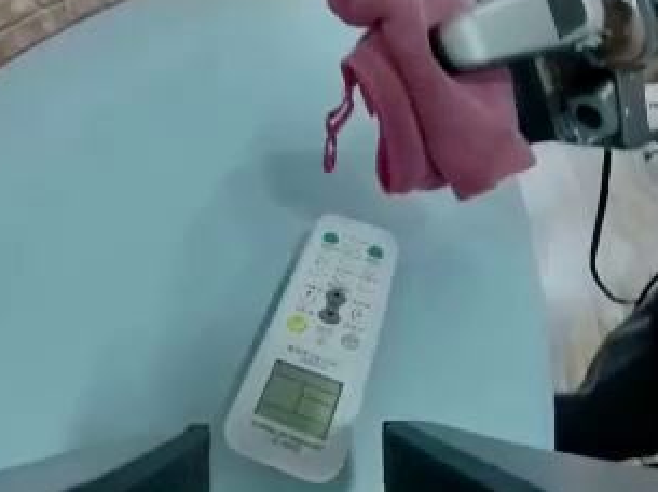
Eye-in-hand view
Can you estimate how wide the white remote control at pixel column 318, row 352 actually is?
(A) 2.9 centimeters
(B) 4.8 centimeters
B
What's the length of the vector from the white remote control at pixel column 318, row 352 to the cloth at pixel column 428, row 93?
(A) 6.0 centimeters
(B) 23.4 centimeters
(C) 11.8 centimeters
C
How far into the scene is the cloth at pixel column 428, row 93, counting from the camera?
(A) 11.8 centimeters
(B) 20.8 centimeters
A
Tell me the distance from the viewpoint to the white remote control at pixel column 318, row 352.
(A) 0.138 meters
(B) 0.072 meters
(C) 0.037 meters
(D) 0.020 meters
A
